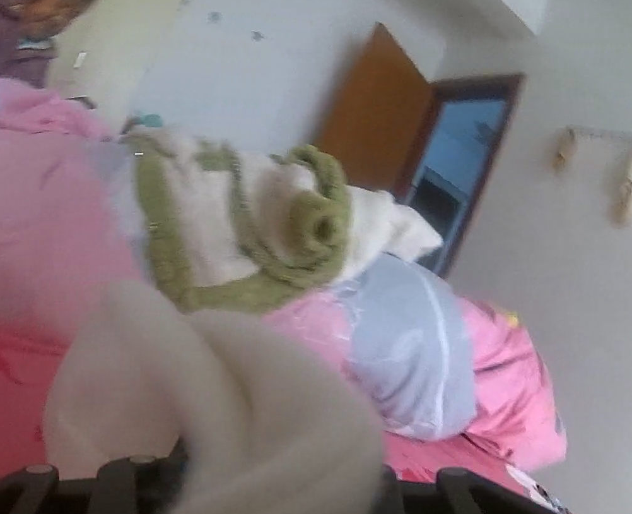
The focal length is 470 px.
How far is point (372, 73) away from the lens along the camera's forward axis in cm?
249.1

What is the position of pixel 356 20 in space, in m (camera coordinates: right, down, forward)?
(0.298, -1.481, 2.683)

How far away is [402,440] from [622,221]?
1.435 metres

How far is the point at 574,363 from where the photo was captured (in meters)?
1.549

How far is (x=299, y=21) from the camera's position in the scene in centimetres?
256.4

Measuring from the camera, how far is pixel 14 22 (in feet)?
2.594

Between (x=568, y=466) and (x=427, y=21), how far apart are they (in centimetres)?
272.5

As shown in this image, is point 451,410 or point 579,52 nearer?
point 451,410

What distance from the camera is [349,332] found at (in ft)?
2.118

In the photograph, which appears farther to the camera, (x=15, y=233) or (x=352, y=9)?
(x=352, y=9)

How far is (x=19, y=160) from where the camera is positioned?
47.5 centimetres

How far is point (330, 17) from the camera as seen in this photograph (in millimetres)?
2624

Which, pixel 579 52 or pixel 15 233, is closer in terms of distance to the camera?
pixel 15 233

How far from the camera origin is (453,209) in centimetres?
272.3

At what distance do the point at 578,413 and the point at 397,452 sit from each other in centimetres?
115.3

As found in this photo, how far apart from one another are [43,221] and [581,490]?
1706 mm

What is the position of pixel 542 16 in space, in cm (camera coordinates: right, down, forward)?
(138.6, -145.9, 231.0)

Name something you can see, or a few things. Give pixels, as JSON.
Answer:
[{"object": "white fleece garment", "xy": [215, 401]}]
